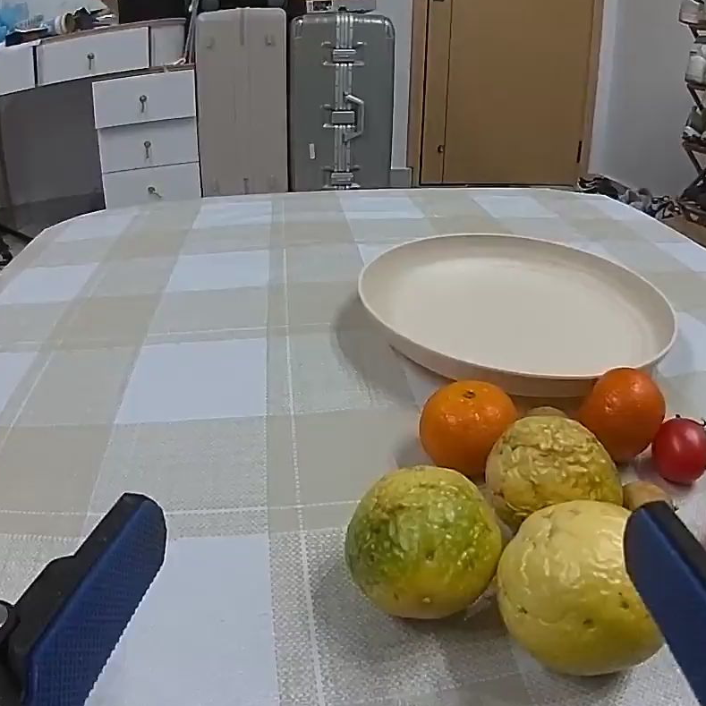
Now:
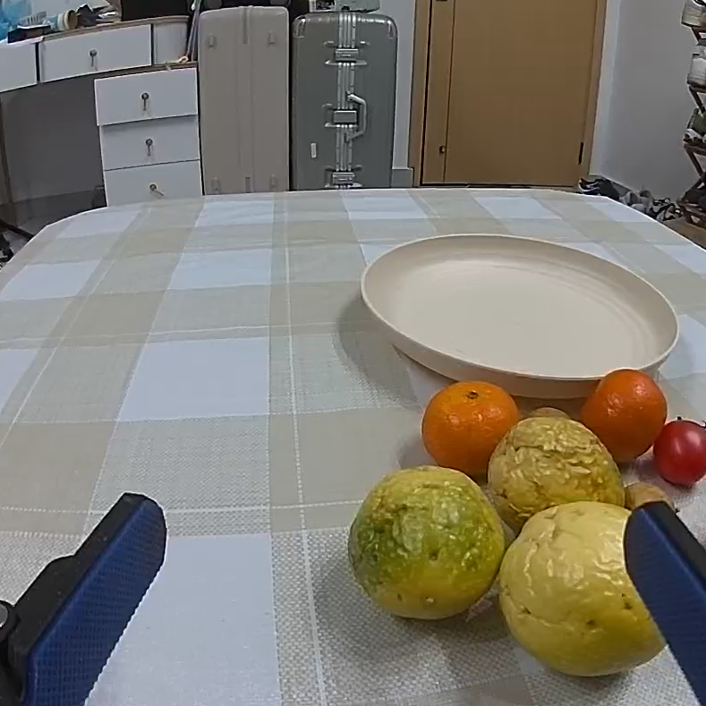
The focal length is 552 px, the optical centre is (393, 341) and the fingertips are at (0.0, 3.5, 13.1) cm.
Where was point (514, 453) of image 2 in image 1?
[510, 452]
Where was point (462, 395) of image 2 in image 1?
[459, 394]
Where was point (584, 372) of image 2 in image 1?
[582, 371]
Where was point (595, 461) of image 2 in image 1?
[592, 459]
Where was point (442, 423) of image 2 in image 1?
[439, 423]
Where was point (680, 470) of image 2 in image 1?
[678, 468]
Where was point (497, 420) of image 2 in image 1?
[495, 419]
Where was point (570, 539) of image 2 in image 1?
[566, 537]
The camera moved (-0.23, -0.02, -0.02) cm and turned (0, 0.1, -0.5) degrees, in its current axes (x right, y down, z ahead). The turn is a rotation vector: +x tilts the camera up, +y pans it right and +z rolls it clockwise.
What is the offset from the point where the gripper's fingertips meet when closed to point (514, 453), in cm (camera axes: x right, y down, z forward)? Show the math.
In image 1: (510, 452)
Lens distortion: small
With the camera's turn undone = (510, 452) rotated by (0, -0.1, 0.5) degrees = (508, 453)
Shift in x = 508 − 514 = -6 px, too small to triangulate
Estimated depth ≈ 23.1 cm
Right of the camera ≈ 5.2 cm
Down from the camera ≈ 4.8 cm
Offset = (right, down, depth) − fingertips = (5.2, 4.8, 23.1) − (0.0, 3.5, 13.1) = (5.2, 1.3, 10.0) cm
Is that point where the fingertips would close? no
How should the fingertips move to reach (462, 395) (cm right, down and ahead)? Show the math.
In image 1: (459, 394)
Lens distortion: small
With the camera's turn undone = (459, 394) rotated by (0, -0.1, 0.5) degrees = (458, 395)
Shift in x = 458 − 462 = -4 px, too small to triangulate
Estimated depth ≈ 27.7 cm
Right of the camera = (x − centre x) × depth / focal length = (462 − 393) × 27.7 / 552 = 3.5 cm
Down from the camera = (y − centre y) × depth / focal length = (395 − 341) × 27.7 / 552 = 2.7 cm
Offset = (right, down, depth) − fingertips = (3.5, 2.7, 27.7) − (0.0, 3.5, 13.1) = (3.5, -0.8, 14.6) cm
Is that point where the fingertips would close? no
